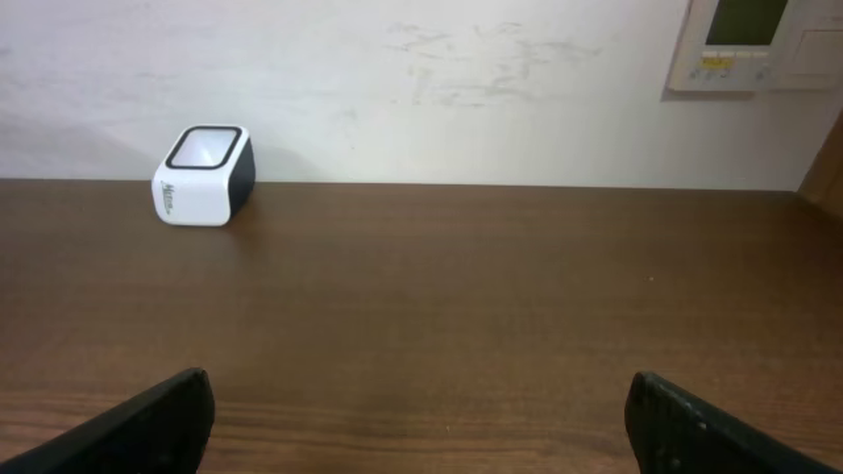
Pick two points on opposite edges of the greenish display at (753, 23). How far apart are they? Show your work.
Real size: about 8.3 cm
Edge pixels: (711, 23), (779, 23)
Apparent size = 779 - 711 = 68 px
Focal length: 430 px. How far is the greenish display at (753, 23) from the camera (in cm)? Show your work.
Distance = focal length * real size / apparent size = 430 * 8.3 / 68 = 52.5 cm
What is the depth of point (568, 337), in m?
0.354
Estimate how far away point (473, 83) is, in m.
0.568
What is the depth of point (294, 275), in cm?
42.6
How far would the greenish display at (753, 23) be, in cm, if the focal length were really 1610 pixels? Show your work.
Distance = focal length * real size / apparent size = 1610 * 8.3 / 68 = 196.5 cm
